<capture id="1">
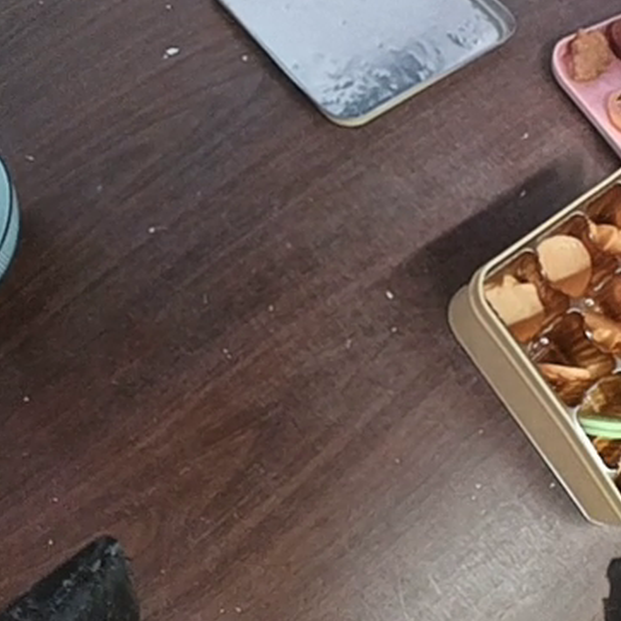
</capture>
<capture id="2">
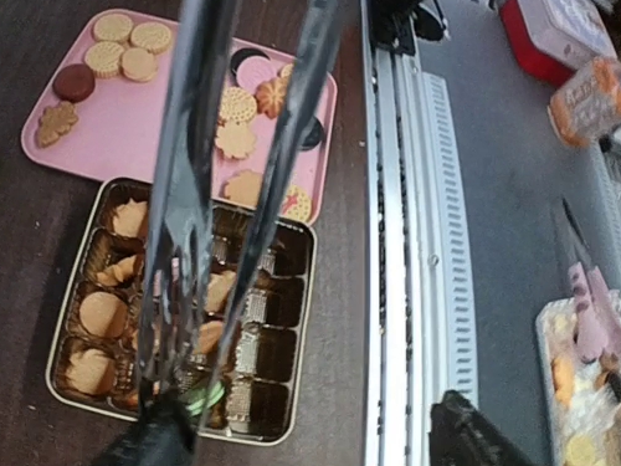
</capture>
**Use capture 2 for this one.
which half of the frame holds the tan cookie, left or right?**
left

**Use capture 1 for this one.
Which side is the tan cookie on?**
right

